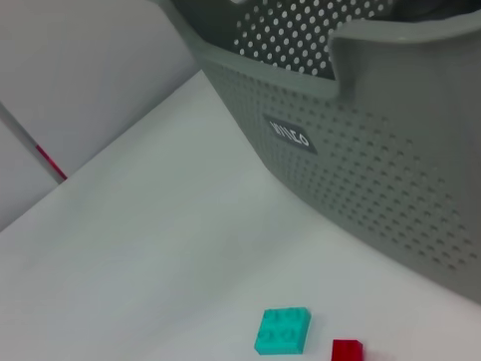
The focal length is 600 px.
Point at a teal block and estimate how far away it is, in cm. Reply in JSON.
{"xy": [283, 330], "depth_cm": 39.3}
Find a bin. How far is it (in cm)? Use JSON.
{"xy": [353, 147], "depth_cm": 30.9}
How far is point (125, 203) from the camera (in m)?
0.665
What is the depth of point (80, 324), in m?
0.550
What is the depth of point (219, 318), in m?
0.450
